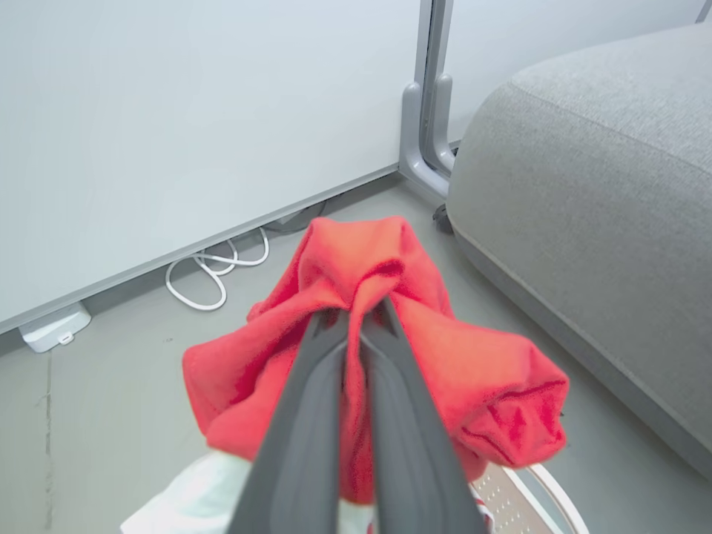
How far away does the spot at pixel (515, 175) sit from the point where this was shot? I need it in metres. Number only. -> 0.429
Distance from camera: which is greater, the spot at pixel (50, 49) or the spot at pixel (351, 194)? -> spot at pixel (351, 194)
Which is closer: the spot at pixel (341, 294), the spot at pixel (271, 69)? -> spot at pixel (341, 294)
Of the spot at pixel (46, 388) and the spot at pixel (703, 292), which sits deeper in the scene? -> spot at pixel (46, 388)
